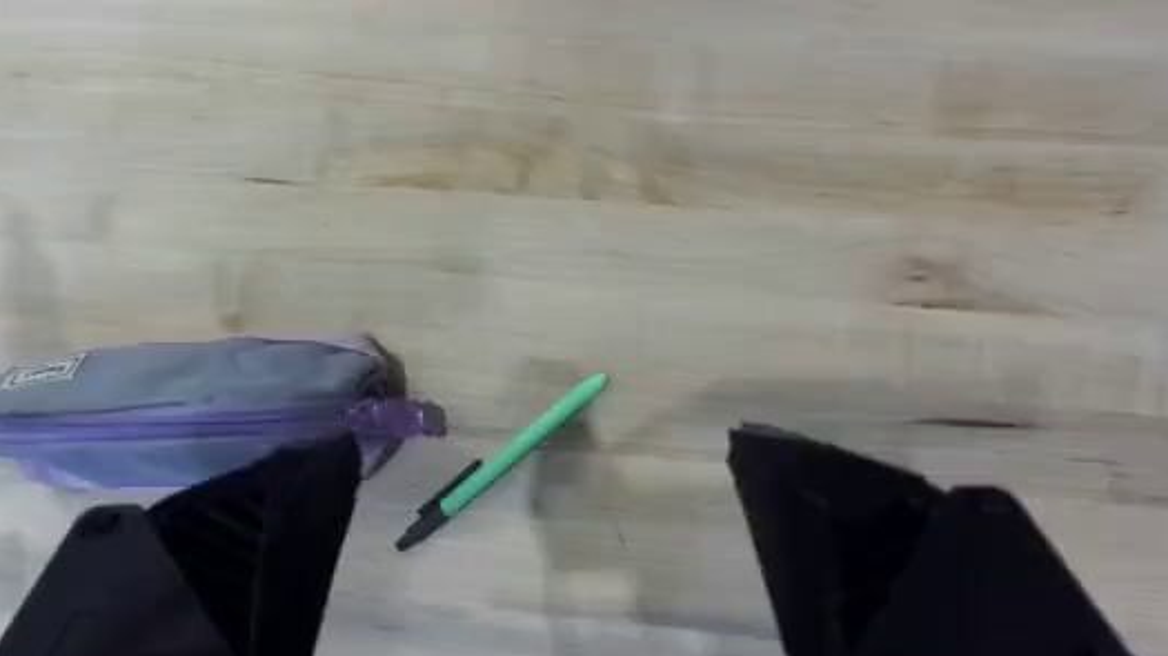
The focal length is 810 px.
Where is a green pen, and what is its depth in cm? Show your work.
Location: (501, 463)
Endpoints: (396, 547), (602, 373)
Apparent size = sqrt((602 - 396)^2 + (547 - 373)^2) = 270 px
True size ≈ 14.6 cm
Depth = focal length * true size / apparent size = 810 * 14.6 / 270 = 43.8 cm
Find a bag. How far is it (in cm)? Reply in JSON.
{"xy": [174, 412], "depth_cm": 36.2}
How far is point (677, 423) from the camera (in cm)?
43.3
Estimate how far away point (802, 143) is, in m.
0.43
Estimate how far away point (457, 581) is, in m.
0.44
